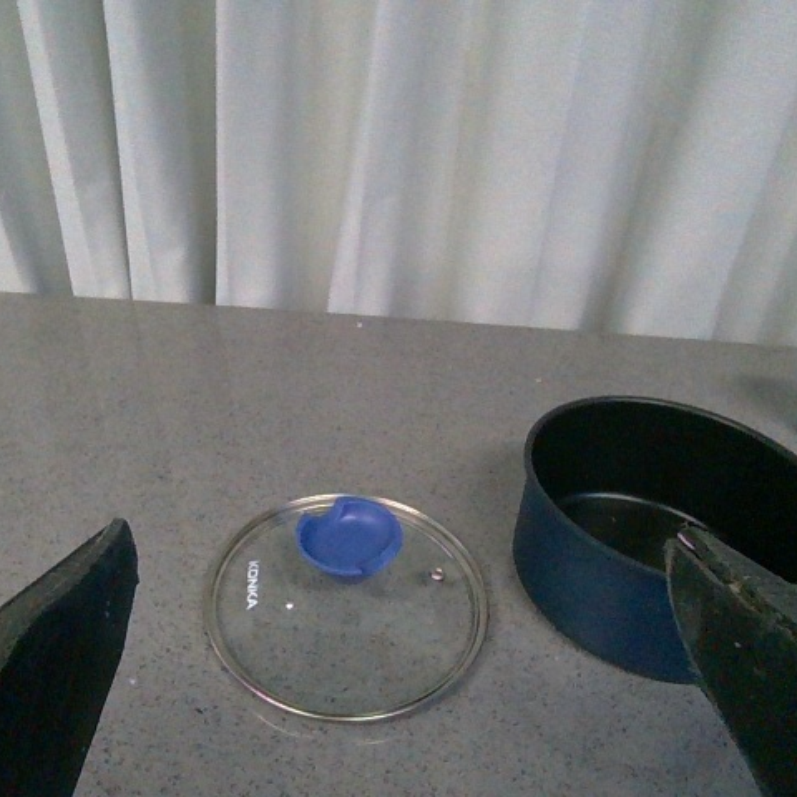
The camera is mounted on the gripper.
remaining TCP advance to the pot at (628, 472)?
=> about 303 millimetres
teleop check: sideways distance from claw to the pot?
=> right 200 millimetres
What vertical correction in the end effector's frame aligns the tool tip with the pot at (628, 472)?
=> down 203 millimetres
